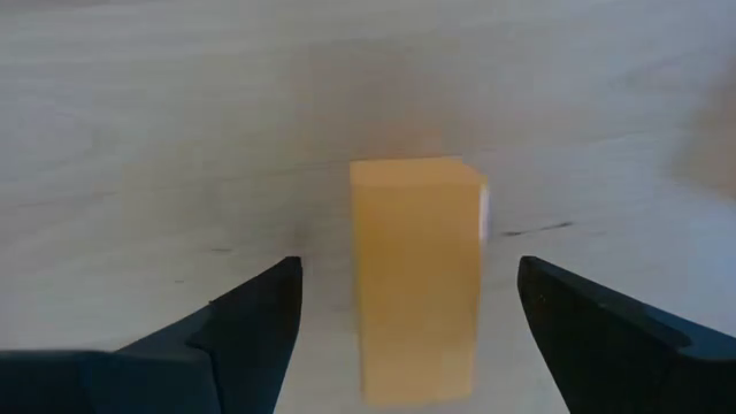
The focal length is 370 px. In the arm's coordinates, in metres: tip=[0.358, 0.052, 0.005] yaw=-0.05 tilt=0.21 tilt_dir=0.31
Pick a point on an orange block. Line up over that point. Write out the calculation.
Orange block: pixel (416, 276)
Where the gripper would land: (405, 275)
Error right in the picture: about -0.002 m
Error up in the picture: about 0.009 m
Picture right, in the arm's axes = (cos(yaw), sin(yaw)) = (cos(-0.05), sin(-0.05)) = (0.999, -0.050)
Picture up, in the arm's axes = (-sin(yaw), cos(yaw)) = (0.050, 0.999)
Move = error right * picture right + error up * picture up = -0.002 * (0.999, -0.050) + 0.009 * (0.050, 0.999) = (-0.002, 0.009) m
Target = tip + move = (0.358, 0.052) + (-0.002, 0.009) = (0.356, 0.061) m
Distance to move = sqrt((-0.002)^2 + 0.009^2) = 0.009 m
Lined up before the move (within 0.02 m)? 0.009 < 0.02, so yes
